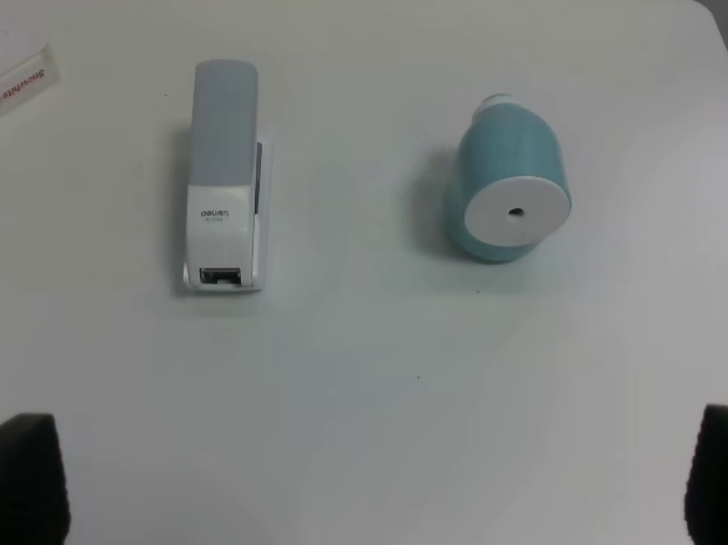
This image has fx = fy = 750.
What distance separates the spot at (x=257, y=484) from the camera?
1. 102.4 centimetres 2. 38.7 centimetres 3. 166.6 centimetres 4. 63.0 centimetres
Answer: 2.
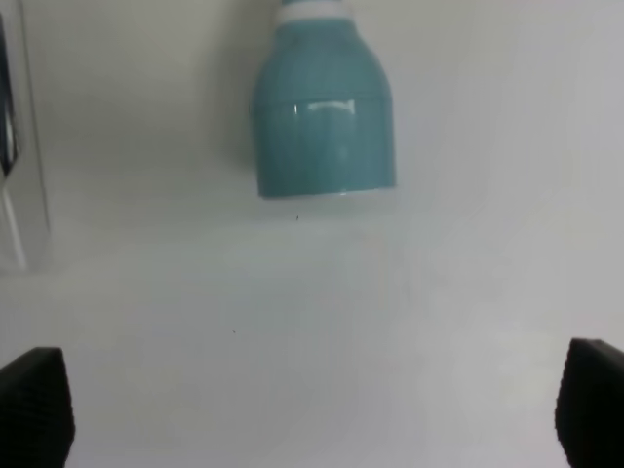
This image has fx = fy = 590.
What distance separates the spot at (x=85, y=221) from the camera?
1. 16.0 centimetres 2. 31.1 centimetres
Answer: 2.
